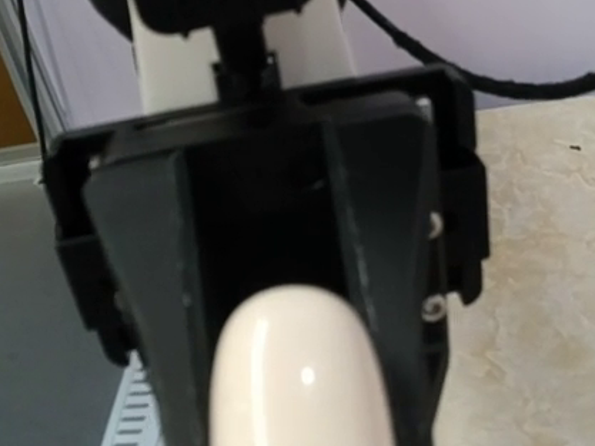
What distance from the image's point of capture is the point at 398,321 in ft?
0.372

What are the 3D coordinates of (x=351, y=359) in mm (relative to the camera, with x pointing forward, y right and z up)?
(96, 7, -18)

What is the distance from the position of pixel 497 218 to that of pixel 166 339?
0.479m

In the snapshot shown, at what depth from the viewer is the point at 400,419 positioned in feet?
0.339

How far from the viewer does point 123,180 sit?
0.464 feet

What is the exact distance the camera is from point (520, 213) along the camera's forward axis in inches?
21.99

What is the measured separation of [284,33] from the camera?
8.00 inches

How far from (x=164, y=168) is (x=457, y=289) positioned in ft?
0.291

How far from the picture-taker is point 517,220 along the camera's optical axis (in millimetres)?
552

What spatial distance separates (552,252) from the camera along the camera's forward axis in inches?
20.22

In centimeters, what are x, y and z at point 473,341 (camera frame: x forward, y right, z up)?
(46.5, 11.4, -7.7)

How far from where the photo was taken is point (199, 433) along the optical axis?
0.103 meters

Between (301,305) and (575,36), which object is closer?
(301,305)

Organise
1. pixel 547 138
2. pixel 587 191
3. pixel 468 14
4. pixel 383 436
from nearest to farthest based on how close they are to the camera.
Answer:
pixel 383 436, pixel 587 191, pixel 547 138, pixel 468 14

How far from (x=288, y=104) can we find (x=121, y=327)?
0.070 meters

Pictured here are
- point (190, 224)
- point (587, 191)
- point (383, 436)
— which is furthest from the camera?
point (587, 191)

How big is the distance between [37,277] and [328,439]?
580 mm

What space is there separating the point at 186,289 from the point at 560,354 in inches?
14.74

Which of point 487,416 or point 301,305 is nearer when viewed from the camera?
point 301,305

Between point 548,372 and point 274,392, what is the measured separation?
15.02 inches

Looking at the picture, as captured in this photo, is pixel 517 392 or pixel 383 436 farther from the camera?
pixel 517 392

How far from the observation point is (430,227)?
12.8cm

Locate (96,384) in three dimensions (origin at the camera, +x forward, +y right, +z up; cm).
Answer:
(50.3, -14.3, -11.5)
